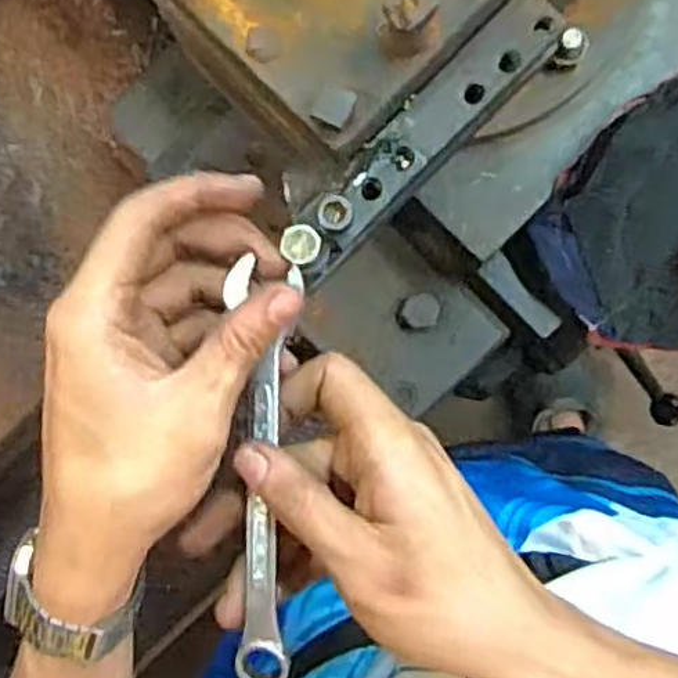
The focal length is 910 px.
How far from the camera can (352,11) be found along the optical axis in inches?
13.95

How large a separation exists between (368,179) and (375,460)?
118 millimetres

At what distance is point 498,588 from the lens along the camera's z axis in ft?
1.020

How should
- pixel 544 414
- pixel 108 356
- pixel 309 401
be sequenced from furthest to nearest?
pixel 544 414 > pixel 309 401 > pixel 108 356

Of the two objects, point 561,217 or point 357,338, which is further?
point 357,338

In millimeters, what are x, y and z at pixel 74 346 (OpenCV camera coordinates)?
(-88, 3, 295)

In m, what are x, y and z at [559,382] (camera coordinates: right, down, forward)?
(0.313, 0.065, 1.327)

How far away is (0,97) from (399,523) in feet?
1.926

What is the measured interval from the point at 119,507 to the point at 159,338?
2.78 inches

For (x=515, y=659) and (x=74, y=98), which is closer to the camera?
(x=515, y=659)

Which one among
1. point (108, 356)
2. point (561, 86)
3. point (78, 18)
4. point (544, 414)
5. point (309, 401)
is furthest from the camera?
point (544, 414)

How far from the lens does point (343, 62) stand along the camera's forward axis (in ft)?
1.159

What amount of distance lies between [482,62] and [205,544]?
217mm

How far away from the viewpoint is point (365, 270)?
23.36 inches

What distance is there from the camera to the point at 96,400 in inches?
11.48

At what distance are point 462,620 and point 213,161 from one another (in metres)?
0.379

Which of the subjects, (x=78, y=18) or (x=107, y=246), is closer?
(x=107, y=246)

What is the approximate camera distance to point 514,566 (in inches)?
12.48

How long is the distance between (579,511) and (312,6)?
29.5cm

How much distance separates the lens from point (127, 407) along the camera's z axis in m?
0.293

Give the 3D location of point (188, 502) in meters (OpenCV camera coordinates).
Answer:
(-0.051, 0.056, 0.303)

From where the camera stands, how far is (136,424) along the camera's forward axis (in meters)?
0.292

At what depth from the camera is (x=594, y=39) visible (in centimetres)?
51.4
